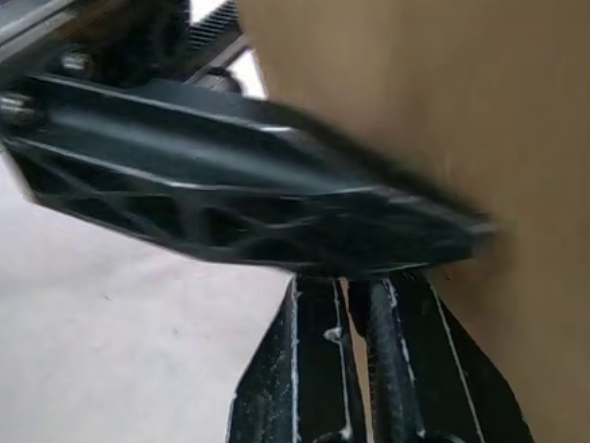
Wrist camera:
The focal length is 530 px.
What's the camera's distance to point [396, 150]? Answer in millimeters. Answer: 79
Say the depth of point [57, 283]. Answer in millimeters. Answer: 207
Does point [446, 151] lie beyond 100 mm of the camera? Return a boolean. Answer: false
